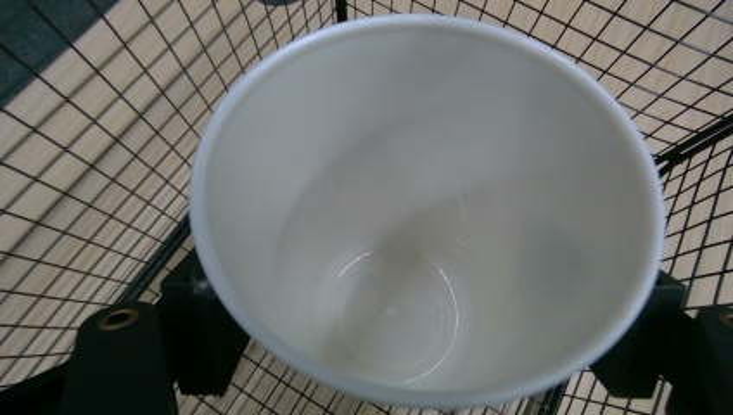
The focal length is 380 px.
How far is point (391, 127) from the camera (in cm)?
8.2
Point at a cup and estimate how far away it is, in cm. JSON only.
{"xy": [491, 196], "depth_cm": 8.5}
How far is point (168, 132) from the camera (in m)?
0.229
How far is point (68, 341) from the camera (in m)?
0.188
